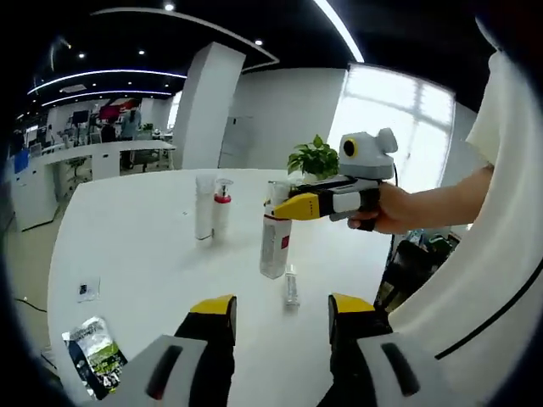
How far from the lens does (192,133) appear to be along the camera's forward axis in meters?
2.257

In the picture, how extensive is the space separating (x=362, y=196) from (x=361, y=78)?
9.550ft

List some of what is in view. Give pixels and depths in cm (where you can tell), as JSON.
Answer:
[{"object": "white table", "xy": [127, 246], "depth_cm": 31.0}, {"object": "clear-capped bottle", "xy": [276, 229]}]

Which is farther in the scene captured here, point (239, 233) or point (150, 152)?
point (150, 152)

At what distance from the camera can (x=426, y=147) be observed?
166.8 centimetres

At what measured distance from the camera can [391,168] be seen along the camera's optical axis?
0.204 meters

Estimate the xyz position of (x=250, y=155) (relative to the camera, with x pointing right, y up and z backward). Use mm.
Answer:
(-552, 1123, -3255)

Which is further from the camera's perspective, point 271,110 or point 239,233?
point 271,110

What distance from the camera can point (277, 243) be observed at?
0.203 metres

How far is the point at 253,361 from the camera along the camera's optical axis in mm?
194

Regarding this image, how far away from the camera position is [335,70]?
2.078m

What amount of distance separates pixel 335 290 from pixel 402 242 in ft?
3.630

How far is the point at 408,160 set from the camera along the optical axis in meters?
1.866

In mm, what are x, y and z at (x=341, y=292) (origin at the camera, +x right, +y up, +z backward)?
(145, -184, -377)

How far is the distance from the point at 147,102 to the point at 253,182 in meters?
5.701

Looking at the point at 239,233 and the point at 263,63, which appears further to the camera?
the point at 263,63

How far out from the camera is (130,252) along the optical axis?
300 mm

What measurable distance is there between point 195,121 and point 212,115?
11.88 inches
